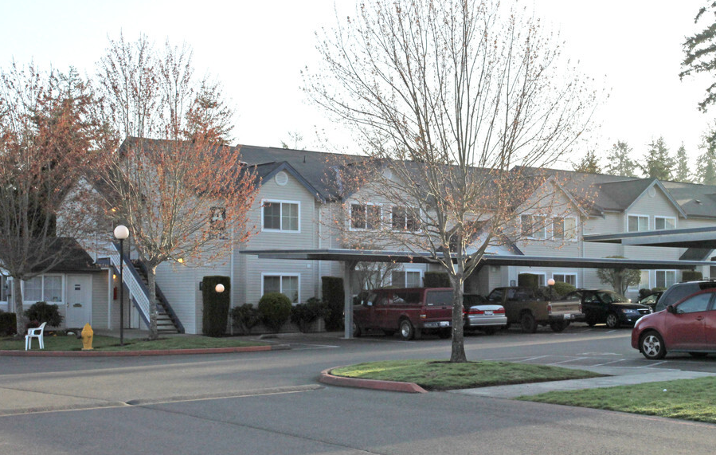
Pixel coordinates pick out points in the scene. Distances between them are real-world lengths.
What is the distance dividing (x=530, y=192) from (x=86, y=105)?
1588 centimetres

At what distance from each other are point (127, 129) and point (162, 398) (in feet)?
47.9

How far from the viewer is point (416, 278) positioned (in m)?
38.8

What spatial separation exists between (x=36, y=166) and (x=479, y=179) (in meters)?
18.3

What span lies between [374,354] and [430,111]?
29.2 feet

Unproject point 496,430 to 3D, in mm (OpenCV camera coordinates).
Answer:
(1599, 2343, 10383)

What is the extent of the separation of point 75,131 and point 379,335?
12.7m

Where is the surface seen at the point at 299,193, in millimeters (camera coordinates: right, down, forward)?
(-2284, -1353, 35823)

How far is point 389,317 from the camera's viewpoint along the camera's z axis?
30.8 m

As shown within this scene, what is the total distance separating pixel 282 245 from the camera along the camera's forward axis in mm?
35230

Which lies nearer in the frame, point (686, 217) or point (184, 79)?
point (184, 79)

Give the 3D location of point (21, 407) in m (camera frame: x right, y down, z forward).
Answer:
(-4.86, 2.61, 13.42)

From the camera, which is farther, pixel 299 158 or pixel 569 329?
pixel 299 158

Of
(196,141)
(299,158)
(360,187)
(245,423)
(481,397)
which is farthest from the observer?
(299,158)

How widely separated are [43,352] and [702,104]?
42.5 m

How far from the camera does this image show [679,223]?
157ft

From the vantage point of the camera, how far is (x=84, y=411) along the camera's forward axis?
42.7 feet

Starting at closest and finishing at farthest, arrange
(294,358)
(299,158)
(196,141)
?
1. (294,358)
2. (196,141)
3. (299,158)

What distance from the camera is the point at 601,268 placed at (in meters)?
39.5

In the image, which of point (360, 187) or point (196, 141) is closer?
point (360, 187)

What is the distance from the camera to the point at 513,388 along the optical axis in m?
14.4

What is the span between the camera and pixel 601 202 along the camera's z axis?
45243 mm

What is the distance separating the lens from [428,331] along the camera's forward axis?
32214 millimetres
